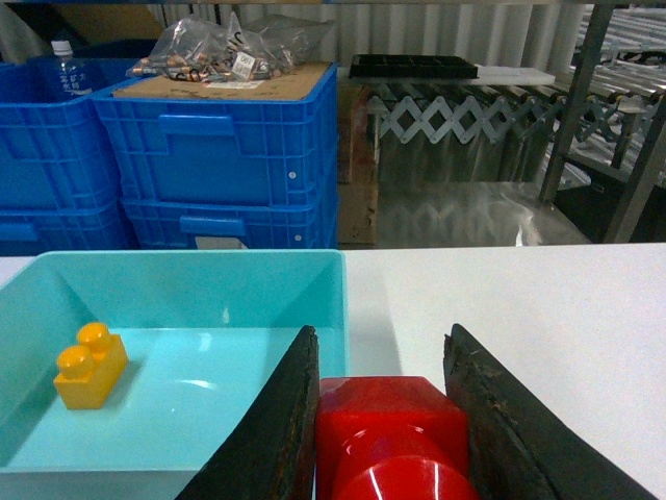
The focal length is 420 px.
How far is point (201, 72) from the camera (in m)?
0.749
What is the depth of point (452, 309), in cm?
51.4
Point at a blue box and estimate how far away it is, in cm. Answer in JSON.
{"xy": [206, 322], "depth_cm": 46.8}
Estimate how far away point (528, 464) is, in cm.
6.1
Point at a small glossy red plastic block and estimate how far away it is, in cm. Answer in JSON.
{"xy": [391, 436], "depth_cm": 7.5}
